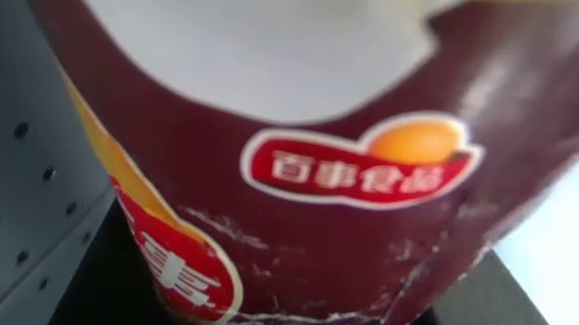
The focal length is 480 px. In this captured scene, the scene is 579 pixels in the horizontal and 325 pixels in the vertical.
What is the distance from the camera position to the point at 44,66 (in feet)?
0.445

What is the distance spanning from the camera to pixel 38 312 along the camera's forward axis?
0.192 meters

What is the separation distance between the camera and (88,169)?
17.8cm

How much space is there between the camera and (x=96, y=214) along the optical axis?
0.196 meters

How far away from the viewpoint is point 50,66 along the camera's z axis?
0.138 metres
